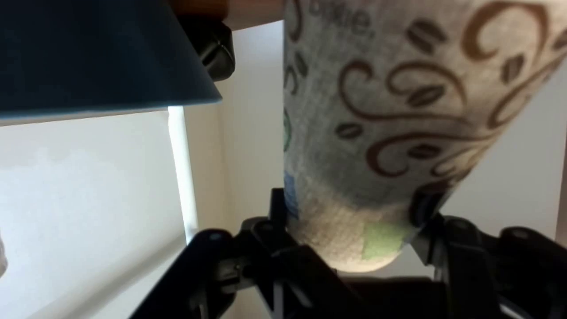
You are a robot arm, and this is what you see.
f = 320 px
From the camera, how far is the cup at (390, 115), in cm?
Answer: 7.8 cm
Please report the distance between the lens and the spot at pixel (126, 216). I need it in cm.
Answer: 112.7 cm
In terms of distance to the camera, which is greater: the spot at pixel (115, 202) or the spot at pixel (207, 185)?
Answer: the spot at pixel (207, 185)
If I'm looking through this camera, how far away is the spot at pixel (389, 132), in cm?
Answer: 8.1 cm
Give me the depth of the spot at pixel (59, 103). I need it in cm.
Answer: 11.6 cm
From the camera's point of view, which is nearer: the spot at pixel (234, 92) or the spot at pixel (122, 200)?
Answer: the spot at pixel (122, 200)
